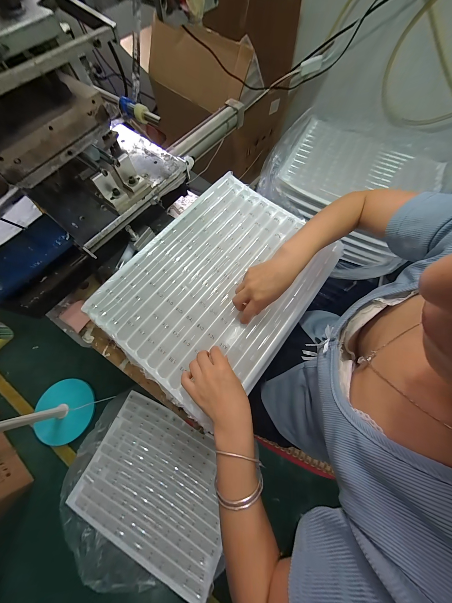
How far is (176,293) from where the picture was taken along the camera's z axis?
1.259 ft

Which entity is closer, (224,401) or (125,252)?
(224,401)

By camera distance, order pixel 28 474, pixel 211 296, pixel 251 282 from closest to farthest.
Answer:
pixel 251 282 → pixel 211 296 → pixel 28 474

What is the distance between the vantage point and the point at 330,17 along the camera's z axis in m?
0.62

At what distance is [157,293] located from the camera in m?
0.38

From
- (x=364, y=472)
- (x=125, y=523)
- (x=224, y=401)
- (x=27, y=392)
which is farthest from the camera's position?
(x=27, y=392)

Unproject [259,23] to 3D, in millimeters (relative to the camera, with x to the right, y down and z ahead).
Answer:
(115, -960, 660)

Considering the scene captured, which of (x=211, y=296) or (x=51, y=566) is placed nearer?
(x=211, y=296)

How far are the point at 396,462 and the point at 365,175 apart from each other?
0.74m

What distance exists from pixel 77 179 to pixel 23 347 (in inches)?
45.19

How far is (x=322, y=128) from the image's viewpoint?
0.66 meters

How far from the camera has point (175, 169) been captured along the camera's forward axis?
379 mm

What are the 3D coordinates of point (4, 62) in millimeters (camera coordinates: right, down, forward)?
(-218, -234, 188)

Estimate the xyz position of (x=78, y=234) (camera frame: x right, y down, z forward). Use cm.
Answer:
(-25.2, -11.5, 32.7)

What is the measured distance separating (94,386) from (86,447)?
391 millimetres

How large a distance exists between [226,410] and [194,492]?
0.55m

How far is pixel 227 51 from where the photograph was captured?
1.954 ft

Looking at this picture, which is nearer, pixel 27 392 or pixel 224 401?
pixel 224 401

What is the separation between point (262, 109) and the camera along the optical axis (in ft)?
2.42

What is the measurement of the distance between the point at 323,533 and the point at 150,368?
0.960 ft

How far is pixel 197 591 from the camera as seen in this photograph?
0.49 metres

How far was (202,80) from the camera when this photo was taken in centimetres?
56.6

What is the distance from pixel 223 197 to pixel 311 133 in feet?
1.55
